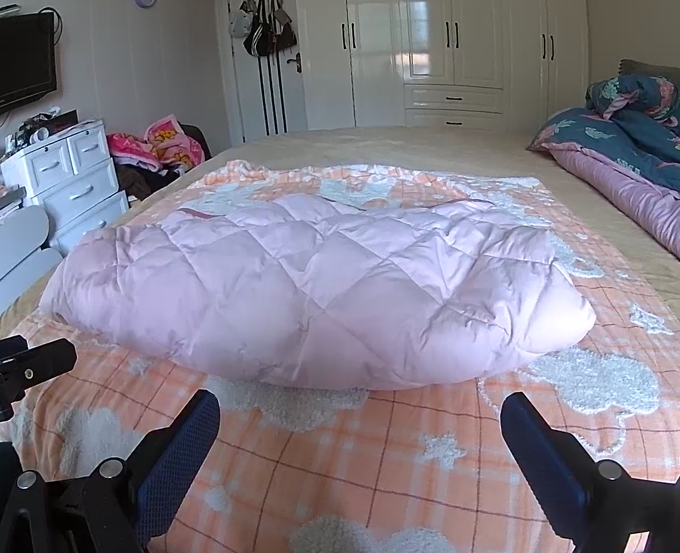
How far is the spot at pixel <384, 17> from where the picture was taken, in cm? 210.1 cm
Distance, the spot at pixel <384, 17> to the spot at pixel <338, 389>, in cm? 276.8 cm
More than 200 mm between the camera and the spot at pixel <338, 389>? Yes
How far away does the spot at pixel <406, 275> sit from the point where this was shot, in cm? 28.1 cm
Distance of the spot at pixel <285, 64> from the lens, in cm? 282.8 cm
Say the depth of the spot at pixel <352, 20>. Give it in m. 2.154 m
